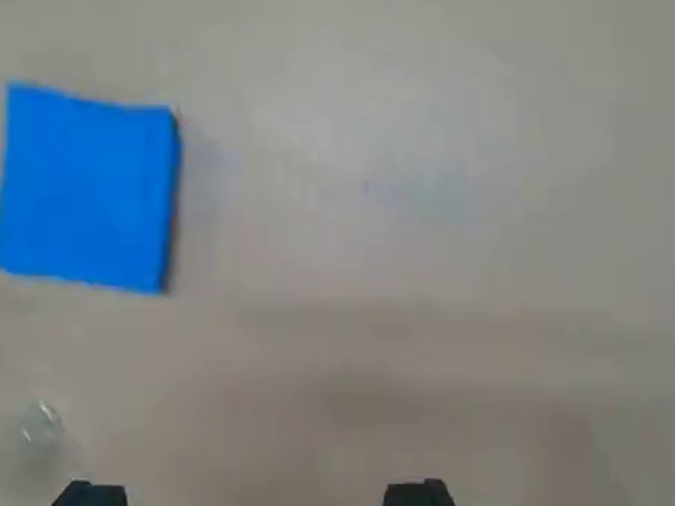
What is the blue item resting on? The blue item is lying on a pale, greyish-beige surface.
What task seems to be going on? The gripper seems to be moving over a table, perhaps to handle or wipe with a cloth.
What's the depth of the folded blue cloth at (89, 186) in this frame? In cm, please. 58.8
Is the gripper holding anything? No, the gripper's jaws are open and nothing is visible between them.
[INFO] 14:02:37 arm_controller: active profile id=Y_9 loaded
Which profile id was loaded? The loaded profile id was Y_9.
